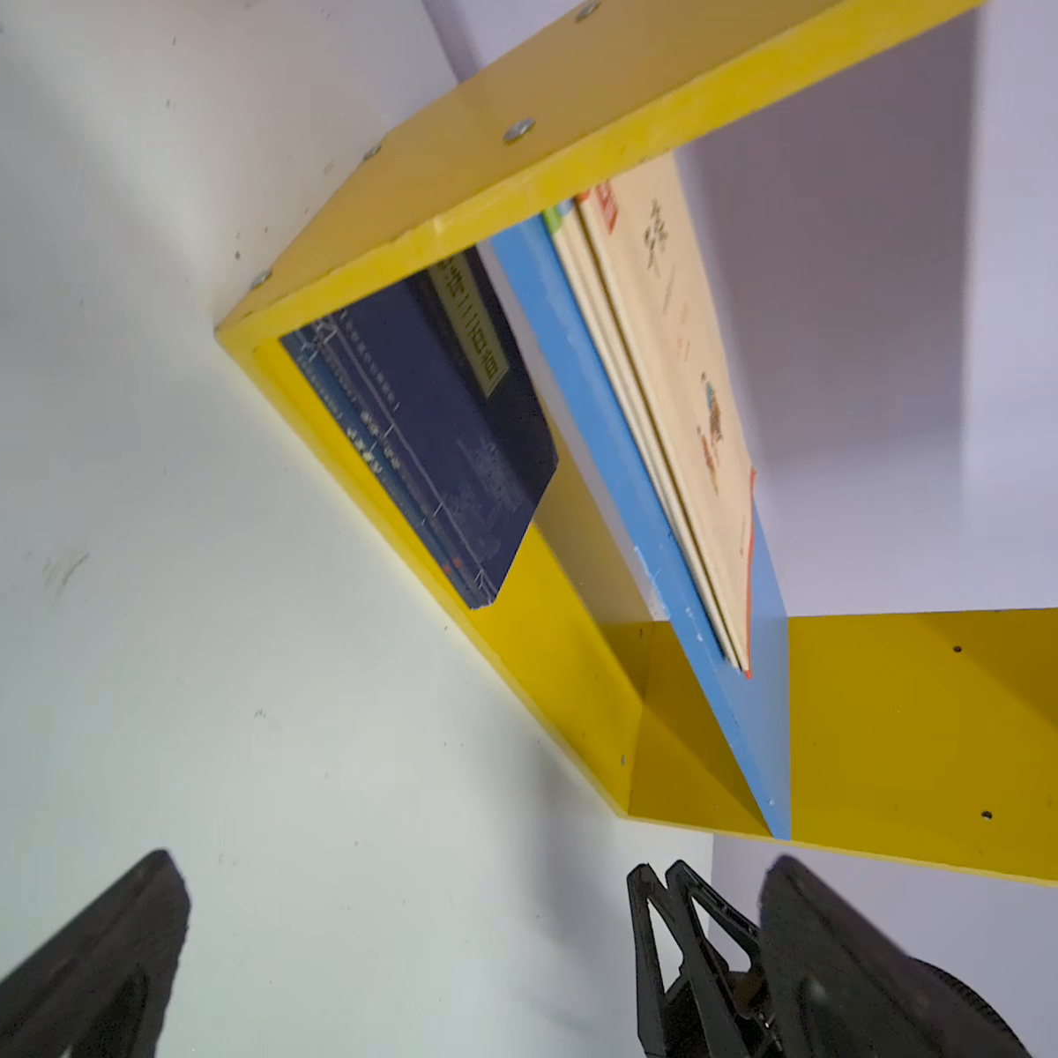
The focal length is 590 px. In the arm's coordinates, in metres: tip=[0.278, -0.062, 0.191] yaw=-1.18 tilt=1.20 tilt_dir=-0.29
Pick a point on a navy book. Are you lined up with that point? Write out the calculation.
Navy book: at (423, 358)
Going straight down, the gripper lands at: (5, 827)
Offset right in the image ≈ 0.120 m
Offset up in the image ≈ 0.206 m
Image right, in the arm's axes = (cos(yaw), sin(yaw)) = (cos(-1.18), sin(-1.18)) = (0.381, -0.925)
Image up, in the arm's axes = (-sin(yaw), cos(yaw)) = (0.925, 0.381)
Move = offset right × image right + offset up × image up = 0.120 × (0.381, -0.925) + 0.206 × (0.925, 0.381) = (0.236, -0.033) m
Goal = tip + move = (0.278, -0.062) + (0.236, -0.033) = (0.514, -0.095) m
Length of the move = √(0.236² + (-0.033)²) = 0.238 m
Lined up (within 0.02 m)? 0.238 ≥ 0.02, so no
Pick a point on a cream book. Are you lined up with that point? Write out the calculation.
Cream book: at (635, 211)
Going straight down, the gripper lands at: (5, 827)
Offset right in the image ≈ 0.100 m
Offset up in the image ≈ 0.214 m
Image right, in the arm's axes = (cos(yaw), sin(yaw)) = (cos(-1.18), sin(-1.18)) = (0.381, -0.925)
Image up, in the arm's axes = (-sin(yaw), cos(yaw)) = (0.925, 0.381)
Move = offset right × image right + offset up × image up = 0.100 × (0.381, -0.925) + 0.214 × (0.925, 0.381) = (0.236, -0.011) m
Goal = tip + move = (0.278, -0.062) + (0.236, -0.011) = (0.514, -0.073) m
Length of the move = √(0.236² + (-0.011)²) = 0.236 m
Lined up (within 0.02 m)? 0.236 ≥ 0.02, so no
